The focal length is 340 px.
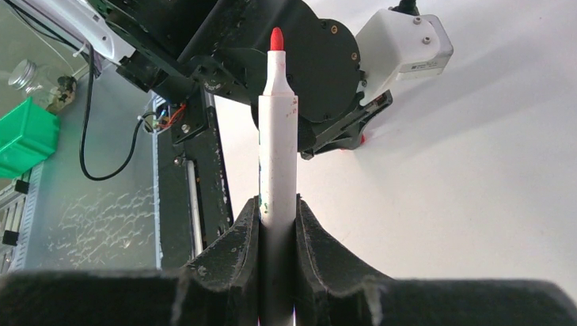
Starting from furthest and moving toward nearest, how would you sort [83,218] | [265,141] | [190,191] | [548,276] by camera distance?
[83,218] > [190,191] > [548,276] > [265,141]

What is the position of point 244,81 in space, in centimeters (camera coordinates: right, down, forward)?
(-2.7, -5.1, 21.4)

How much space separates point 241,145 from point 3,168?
0.622 m

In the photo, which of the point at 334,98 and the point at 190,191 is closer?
the point at 334,98

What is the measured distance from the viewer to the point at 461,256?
0.305 meters

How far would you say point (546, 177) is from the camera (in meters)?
0.300

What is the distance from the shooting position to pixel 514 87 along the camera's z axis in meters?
0.345

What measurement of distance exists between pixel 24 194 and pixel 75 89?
10.75 inches

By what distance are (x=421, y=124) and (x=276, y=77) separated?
0.306 m

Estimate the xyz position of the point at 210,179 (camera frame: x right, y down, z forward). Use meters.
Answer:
(-0.112, 0.023, 0.493)

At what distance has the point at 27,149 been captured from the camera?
720 mm

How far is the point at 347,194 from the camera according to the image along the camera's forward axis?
0.383 meters

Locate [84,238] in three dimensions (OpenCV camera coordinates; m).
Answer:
(-0.350, 0.129, 0.573)

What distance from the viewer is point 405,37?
0.245 meters

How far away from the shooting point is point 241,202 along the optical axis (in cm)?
44.9

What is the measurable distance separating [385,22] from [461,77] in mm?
175

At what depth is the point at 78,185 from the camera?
651 mm

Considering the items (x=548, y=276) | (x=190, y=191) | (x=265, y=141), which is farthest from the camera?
(x=190, y=191)

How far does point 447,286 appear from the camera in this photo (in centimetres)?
3.4

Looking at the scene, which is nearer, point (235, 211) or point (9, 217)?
point (235, 211)

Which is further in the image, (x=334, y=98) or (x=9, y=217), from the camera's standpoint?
(x=9, y=217)

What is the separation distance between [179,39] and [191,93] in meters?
0.389

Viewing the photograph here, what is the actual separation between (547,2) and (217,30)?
36.4cm
